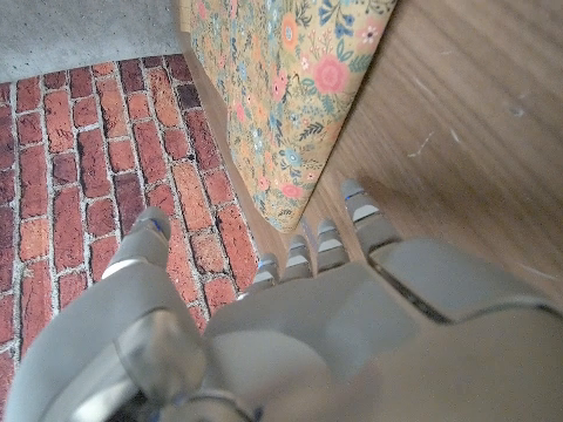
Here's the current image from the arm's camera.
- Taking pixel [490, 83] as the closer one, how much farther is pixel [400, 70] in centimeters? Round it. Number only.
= 3
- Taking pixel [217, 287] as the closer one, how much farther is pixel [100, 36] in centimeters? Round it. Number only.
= 19
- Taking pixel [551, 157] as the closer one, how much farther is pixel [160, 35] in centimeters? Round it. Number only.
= 68
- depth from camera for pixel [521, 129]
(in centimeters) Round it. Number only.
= 12
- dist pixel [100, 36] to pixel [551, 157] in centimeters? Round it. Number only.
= 99
